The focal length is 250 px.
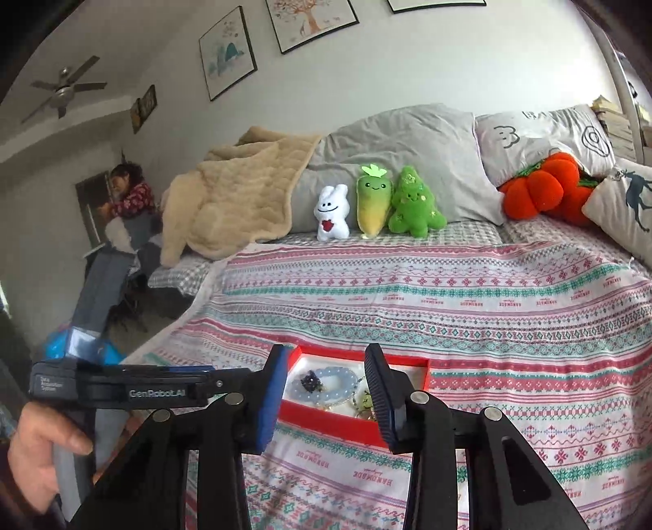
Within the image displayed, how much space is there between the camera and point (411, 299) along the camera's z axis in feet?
1.390

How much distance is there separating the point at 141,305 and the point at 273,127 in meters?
1.651

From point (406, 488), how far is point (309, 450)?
11.6 cm

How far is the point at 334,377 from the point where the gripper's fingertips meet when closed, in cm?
18.0

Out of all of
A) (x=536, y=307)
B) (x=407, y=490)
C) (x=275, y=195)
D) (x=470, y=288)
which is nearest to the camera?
(x=407, y=490)

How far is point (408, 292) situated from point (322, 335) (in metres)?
0.170

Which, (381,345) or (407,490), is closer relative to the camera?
(407,490)

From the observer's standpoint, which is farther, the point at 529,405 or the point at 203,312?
the point at 203,312

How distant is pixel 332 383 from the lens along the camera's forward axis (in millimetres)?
289

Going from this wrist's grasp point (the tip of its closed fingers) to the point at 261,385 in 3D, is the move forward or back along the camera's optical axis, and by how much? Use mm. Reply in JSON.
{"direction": "back", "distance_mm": 44}

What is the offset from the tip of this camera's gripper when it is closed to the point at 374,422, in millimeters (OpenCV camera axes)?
(42, 87, 76)

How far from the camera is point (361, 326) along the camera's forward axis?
39.1cm

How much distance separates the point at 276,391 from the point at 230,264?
76.1 centimetres

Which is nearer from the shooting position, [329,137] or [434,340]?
[434,340]

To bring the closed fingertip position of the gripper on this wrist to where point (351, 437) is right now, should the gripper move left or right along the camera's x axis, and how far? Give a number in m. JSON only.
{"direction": "right", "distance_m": 0.024}

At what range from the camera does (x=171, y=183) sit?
1.059 m

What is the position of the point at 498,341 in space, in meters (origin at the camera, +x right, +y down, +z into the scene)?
(0.243, 0.076, 0.292)

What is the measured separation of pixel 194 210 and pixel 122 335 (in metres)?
1.213

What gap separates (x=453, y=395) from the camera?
256 millimetres

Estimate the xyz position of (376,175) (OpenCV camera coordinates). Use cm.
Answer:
(14.9, -34.0, 69.9)

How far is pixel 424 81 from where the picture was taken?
29.87 inches

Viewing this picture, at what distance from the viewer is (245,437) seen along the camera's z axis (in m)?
0.063

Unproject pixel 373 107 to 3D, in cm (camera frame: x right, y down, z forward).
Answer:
(20.7, -82.3, 92.0)

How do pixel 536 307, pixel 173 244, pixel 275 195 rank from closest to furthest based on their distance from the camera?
1. pixel 536 307
2. pixel 275 195
3. pixel 173 244

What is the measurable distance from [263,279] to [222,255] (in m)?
0.442

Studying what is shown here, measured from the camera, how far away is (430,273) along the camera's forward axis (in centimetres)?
45.1

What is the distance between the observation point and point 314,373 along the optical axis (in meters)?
0.286
